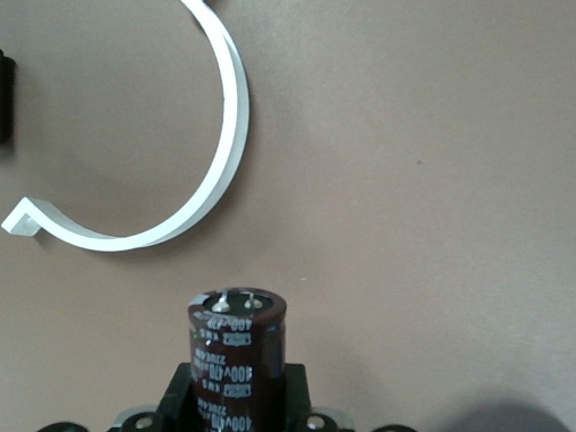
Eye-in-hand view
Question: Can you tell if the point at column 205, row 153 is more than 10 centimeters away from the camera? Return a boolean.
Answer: true

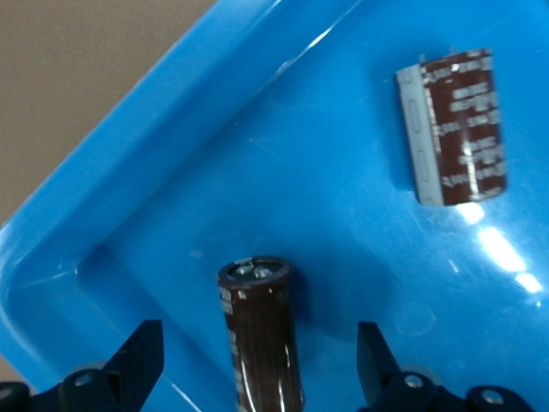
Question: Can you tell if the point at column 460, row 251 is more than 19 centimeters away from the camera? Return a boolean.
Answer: false

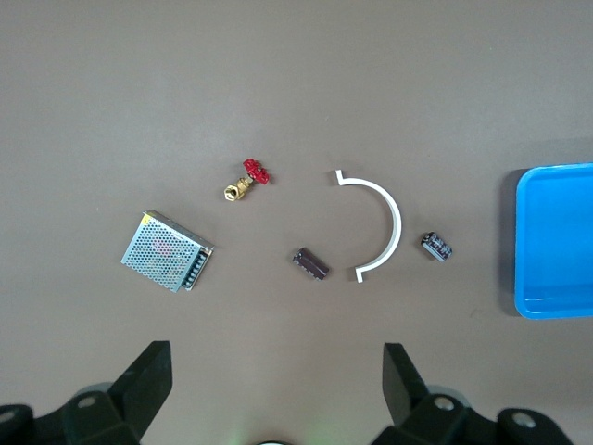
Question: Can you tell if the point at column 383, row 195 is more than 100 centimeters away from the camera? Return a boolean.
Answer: false

